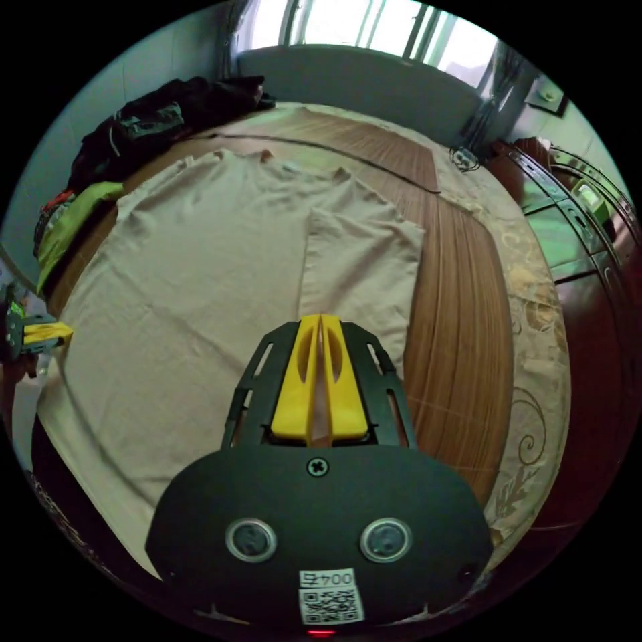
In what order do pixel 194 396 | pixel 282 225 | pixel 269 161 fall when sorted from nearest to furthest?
pixel 194 396 < pixel 282 225 < pixel 269 161

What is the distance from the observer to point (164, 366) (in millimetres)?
146

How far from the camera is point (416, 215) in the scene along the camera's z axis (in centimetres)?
29.2

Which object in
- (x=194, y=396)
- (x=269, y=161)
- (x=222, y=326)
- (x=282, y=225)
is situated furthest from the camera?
(x=269, y=161)

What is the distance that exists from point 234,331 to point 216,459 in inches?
5.63

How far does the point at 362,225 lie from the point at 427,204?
0.230m

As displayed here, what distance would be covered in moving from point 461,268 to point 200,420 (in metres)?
0.418

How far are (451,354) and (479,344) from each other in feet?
0.210

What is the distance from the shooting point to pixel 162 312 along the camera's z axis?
165 millimetres

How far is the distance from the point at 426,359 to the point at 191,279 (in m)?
0.290

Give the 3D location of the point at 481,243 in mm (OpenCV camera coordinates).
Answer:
(365, -191, 307)

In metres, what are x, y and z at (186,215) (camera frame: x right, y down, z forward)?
(-0.218, -0.177, 0.219)

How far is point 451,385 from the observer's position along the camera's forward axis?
18.5 centimetres

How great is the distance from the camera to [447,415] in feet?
0.560

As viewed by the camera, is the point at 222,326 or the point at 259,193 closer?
the point at 222,326

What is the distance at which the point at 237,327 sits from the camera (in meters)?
0.173

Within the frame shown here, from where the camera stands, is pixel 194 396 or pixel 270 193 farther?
pixel 270 193

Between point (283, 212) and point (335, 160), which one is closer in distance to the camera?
point (283, 212)

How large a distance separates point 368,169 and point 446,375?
0.442 metres

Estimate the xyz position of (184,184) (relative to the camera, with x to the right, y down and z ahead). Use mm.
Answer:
(-272, -279, 242)

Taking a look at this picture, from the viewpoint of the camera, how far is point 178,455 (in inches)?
4.64

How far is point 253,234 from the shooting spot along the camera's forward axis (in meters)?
0.216

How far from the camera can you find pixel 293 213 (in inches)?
9.39
